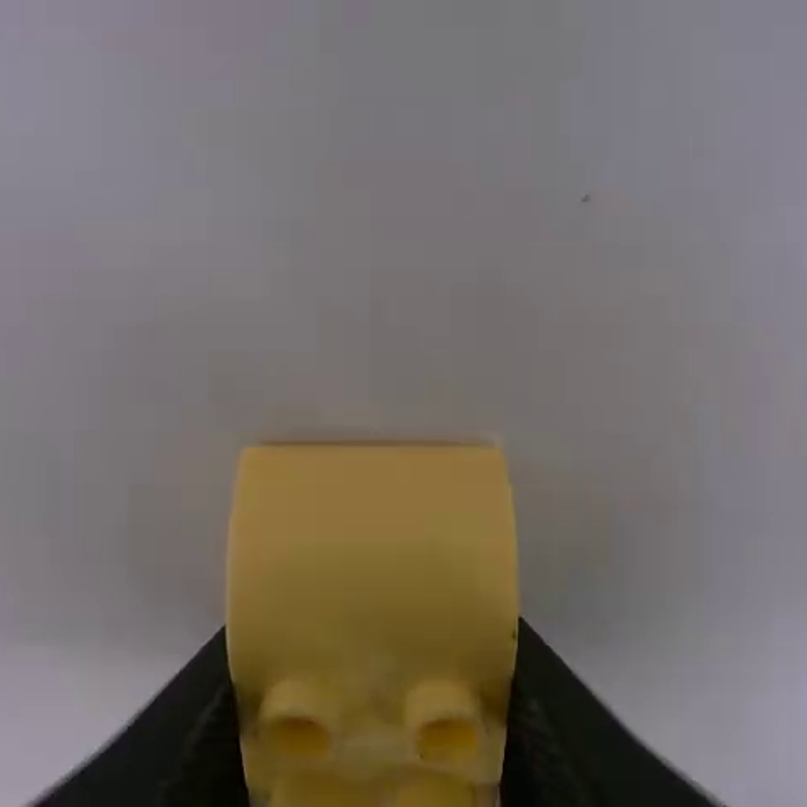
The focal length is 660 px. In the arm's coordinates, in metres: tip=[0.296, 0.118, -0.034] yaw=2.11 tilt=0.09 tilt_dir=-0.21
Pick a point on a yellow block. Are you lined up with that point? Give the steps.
Yellow block: at (370, 565)
Where the gripper would land: (376, 653)
Error right in the image ≈ 0.000 m
Error up in the image ≈ 0.026 m
Image right, in the arm's axes = (cos(yaw), sin(yaw)) = (cos(2.11), sin(2.11)) = (-0.513, 0.858)
Image up, in the arm's axes = (-sin(yaw), cos(yaw)) = (-0.858, -0.513)
Move = error right * image right + error up * image up = 0.000 * (-0.513, 0.858) + 0.026 * (-0.858, -0.513) = (-0.022, -0.013) m
Target = tip + move = (0.296, 0.118) + (-0.022, -0.013) = (0.274, 0.105) m
Length of the move = sqrt((-0.022)^2 + (-0.013)^2) = 0.026 m
Lined up (within 0.02 m)? 0.026 >= 0.02, so no
